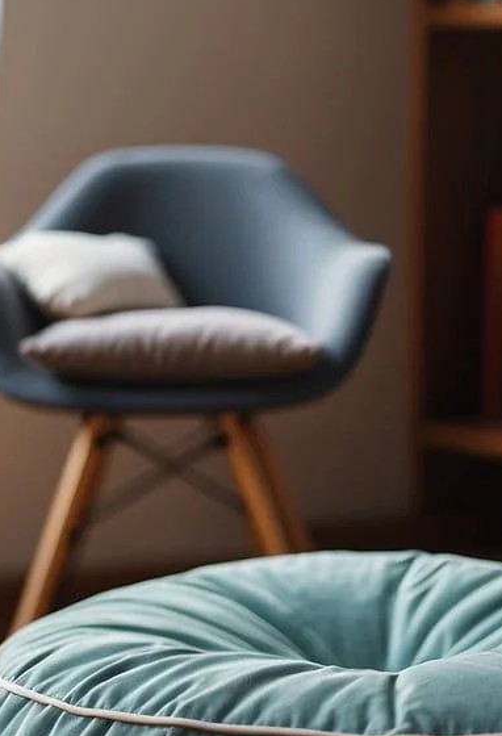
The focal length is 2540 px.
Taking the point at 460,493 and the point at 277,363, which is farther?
the point at 460,493

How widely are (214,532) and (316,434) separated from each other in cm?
29

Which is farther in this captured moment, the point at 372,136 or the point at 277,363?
the point at 372,136

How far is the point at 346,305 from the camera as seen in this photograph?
3.78 metres

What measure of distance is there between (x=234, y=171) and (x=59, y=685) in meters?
2.02

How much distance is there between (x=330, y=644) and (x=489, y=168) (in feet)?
7.97

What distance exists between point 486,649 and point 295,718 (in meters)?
0.30

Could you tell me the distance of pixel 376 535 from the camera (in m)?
4.86

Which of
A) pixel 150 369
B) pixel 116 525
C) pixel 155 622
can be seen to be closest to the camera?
pixel 155 622

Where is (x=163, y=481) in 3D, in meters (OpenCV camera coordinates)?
(-0.16, 0.21, 4.60)

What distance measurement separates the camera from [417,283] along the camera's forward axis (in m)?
4.68

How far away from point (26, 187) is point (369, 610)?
2045 millimetres

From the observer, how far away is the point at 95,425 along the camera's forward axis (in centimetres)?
380

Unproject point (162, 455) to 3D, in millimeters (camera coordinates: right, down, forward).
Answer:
(-160, 158, 4582)

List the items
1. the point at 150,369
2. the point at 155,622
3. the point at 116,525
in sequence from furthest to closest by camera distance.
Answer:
the point at 116,525 > the point at 150,369 > the point at 155,622

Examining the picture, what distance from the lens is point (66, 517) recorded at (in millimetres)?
3825

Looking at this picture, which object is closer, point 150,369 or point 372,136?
point 150,369

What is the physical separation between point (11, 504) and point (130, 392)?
78 cm

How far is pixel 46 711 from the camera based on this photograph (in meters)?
2.20

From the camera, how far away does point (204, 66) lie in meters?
4.60

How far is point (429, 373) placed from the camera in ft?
15.5

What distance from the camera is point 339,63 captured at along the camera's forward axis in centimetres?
478

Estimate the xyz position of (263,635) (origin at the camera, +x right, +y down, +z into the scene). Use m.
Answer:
(0.01, 0.26, 2.43)
